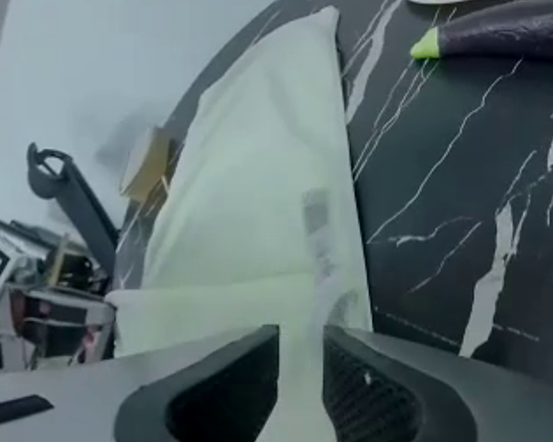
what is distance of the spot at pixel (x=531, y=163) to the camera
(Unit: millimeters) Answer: 111 mm.
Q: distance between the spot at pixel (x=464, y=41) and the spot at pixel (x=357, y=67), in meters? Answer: 0.113 m.
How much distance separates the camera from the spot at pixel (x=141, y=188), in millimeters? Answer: 480 mm.
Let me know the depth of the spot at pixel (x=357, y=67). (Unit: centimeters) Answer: 23.7 cm.
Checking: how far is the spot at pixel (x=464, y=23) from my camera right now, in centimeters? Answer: 13.7 cm.
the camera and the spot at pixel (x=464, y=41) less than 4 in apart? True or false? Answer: False.
